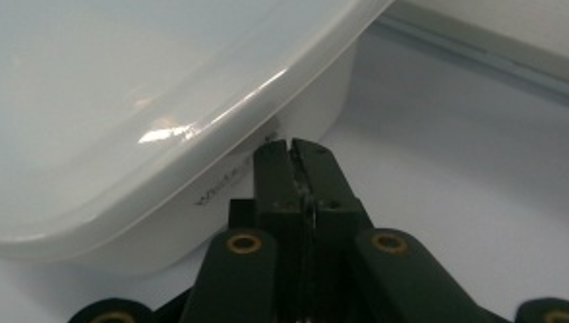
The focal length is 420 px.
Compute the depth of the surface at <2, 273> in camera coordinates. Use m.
Somewhere near 0.133 m.
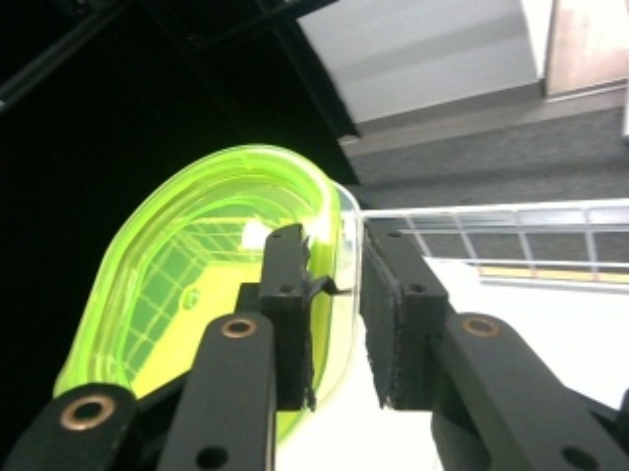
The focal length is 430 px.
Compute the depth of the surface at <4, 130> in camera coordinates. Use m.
Somewhere near 0.912 m.
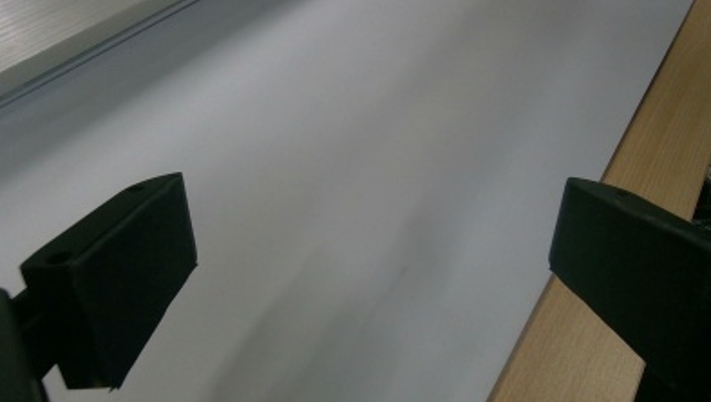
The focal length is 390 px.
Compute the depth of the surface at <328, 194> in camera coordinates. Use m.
Somewhere near 0.164 m.
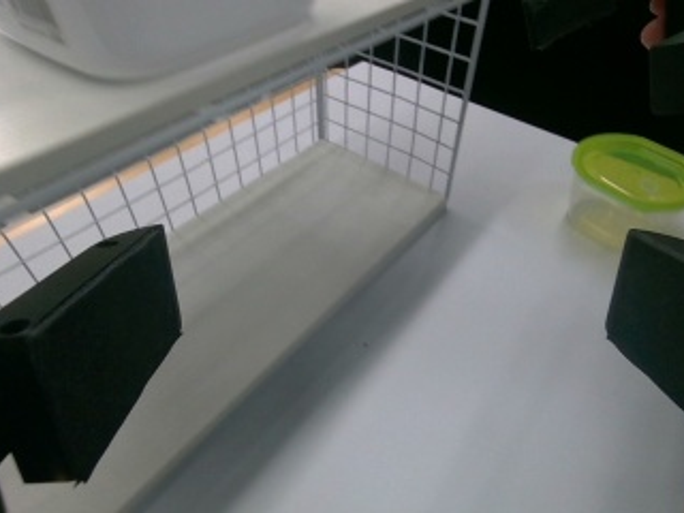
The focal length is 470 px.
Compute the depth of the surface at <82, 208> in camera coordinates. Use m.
Somewhere near 0.433 m.
